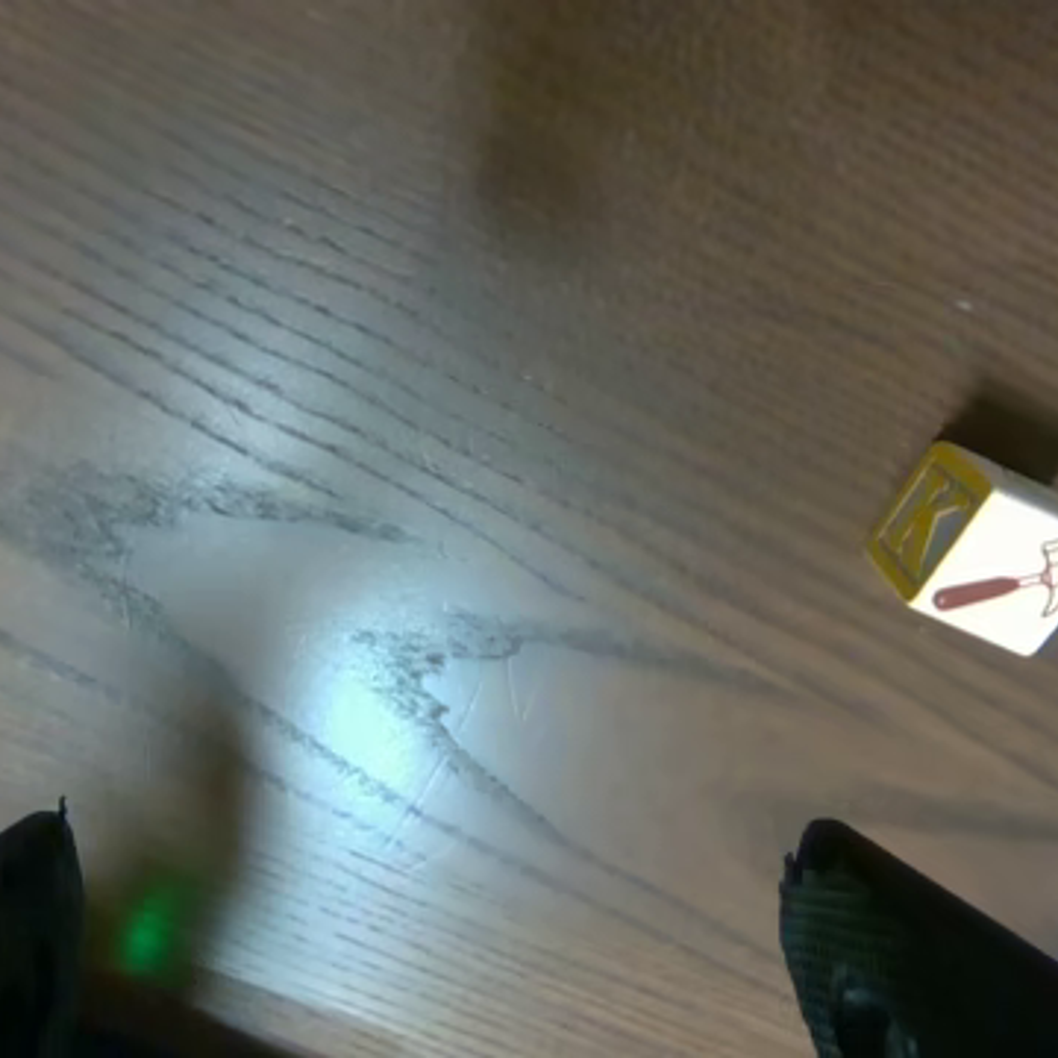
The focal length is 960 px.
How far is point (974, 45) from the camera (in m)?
0.181
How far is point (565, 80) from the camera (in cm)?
18.8
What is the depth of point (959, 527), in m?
0.192
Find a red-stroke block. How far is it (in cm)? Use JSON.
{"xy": [991, 551], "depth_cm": 19.1}
